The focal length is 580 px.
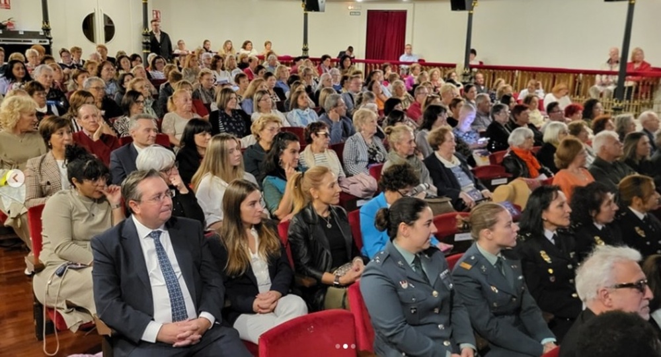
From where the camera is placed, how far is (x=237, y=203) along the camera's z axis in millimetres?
2891

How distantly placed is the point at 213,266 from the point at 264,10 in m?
15.3

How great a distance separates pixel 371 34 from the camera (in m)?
17.7

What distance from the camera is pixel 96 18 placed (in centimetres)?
1388

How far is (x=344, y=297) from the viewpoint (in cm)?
297

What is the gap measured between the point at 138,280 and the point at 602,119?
5457mm

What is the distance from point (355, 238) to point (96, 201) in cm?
149

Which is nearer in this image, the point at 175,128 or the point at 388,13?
the point at 175,128

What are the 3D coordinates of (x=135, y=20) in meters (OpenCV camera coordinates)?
(-4.88, -3.97, 14.48)

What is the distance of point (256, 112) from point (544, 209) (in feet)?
12.5

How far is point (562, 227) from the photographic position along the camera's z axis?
3236 millimetres

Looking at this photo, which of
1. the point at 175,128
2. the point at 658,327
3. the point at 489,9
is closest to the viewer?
the point at 658,327

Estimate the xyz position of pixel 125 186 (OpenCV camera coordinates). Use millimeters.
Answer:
(-895, 33, 2520)

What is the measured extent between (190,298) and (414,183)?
64.1 inches

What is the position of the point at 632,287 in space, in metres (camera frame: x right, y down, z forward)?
(1.19, 0.43, 2.27)

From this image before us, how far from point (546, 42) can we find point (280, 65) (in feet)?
26.1

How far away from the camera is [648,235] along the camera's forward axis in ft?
12.7

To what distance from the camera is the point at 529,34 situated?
1462cm

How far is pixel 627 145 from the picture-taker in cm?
545

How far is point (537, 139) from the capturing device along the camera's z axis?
270 inches

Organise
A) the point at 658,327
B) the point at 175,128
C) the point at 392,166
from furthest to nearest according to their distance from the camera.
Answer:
the point at 175,128 > the point at 392,166 > the point at 658,327

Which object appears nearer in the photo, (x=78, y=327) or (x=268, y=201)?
(x=78, y=327)

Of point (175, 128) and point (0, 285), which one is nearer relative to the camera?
point (0, 285)
